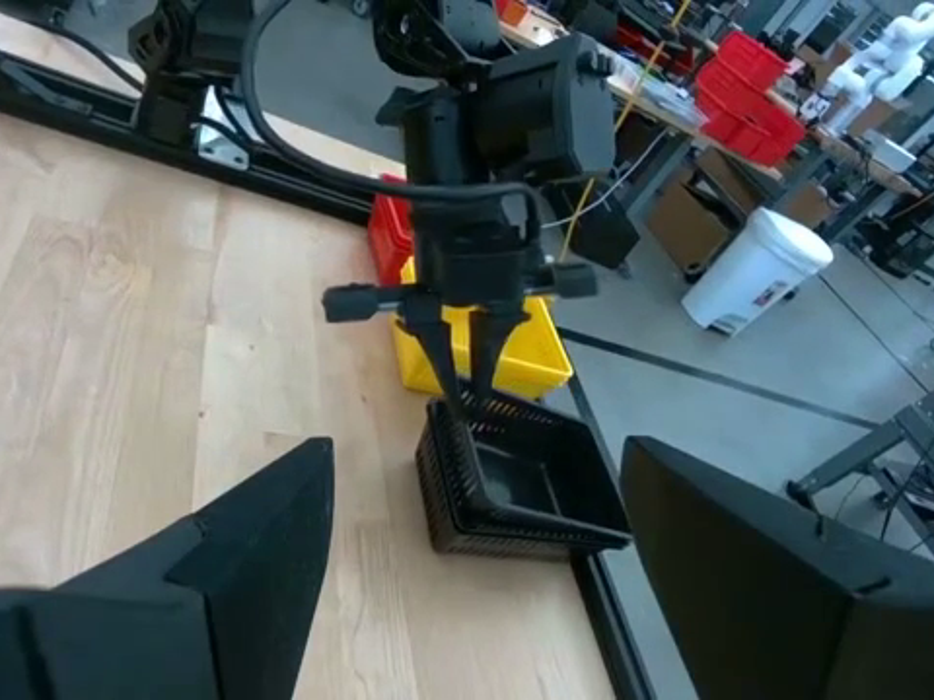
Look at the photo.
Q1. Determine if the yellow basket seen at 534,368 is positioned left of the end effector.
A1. Nope

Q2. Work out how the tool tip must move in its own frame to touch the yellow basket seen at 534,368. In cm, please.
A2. Right 8.8 cm / down 14.9 cm / forward 41.1 cm

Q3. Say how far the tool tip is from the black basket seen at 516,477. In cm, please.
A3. 43.9 cm

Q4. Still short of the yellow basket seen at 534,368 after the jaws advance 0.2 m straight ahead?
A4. Yep

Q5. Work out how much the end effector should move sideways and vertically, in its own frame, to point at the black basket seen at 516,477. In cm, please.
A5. Right 7.1 cm / down 23.0 cm

